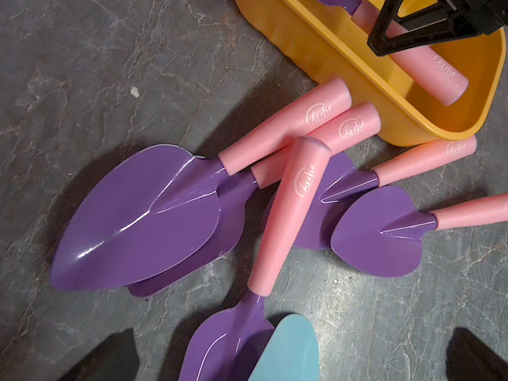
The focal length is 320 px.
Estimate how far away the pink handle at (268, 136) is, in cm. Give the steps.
Physical size: about 10.1 cm
Opposite edges: (222, 164), (347, 89)
Size in the image = sqrt((347 - 222)^2 + (164 - 89)^2) = 146 px
Depth = focal length * physical size / size in the image = 320 * 10.1 / 146 = 22.1 cm
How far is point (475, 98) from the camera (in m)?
0.283
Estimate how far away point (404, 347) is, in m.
0.267
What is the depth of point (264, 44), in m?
0.278
